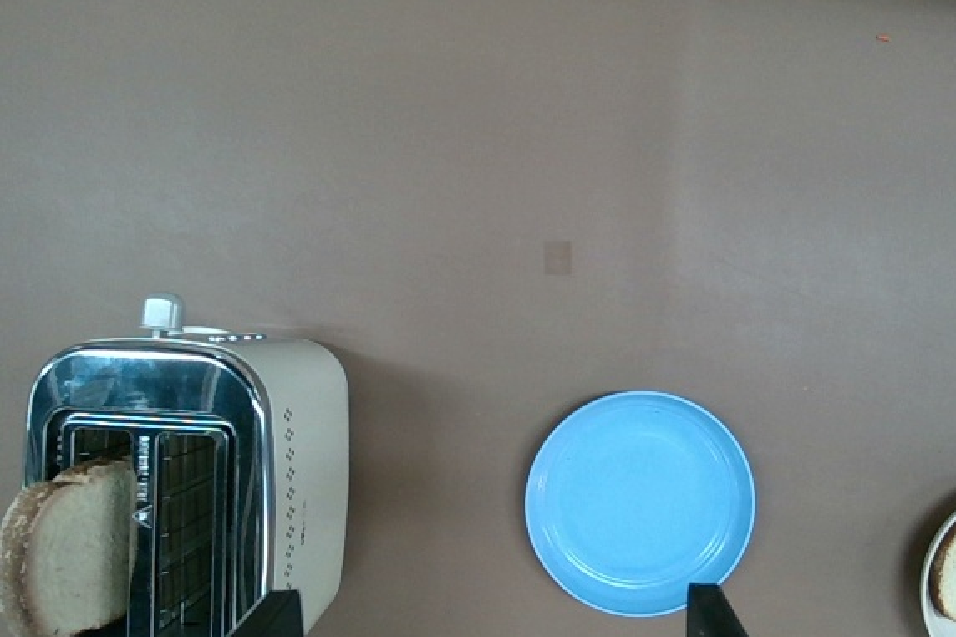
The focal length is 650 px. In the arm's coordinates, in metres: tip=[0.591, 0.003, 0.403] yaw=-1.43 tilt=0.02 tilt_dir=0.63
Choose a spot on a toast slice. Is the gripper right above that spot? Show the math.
Toast slice: pixel (67, 550)
Spot straight below the gripper: (534, 391)
Error right in the picture ≈ -0.271 m
Error up in the picture ≈ -0.063 m
Picture right, in the arm's axes = (cos(yaw), sin(yaw)) = (cos(-1.43), sin(-1.43)) = (0.140, -0.990)
Picture up, in the arm's axes = (-sin(yaw), cos(yaw)) = (0.990, 0.140)
Move = error right × picture right + error up × picture up = -0.271 × (0.140, -0.990) + (-0.063) × (0.990, 0.140) = (-0.100, 0.259) m
Goal = tip + move = (0.591, 0.003) + (-0.100, 0.259) = (0.491, 0.262) m
Distance to move = √((-0.100)² + 0.259²) = 0.278 m
Lined up (within 0.02 m)? 0.278 ≥ 0.02, so no
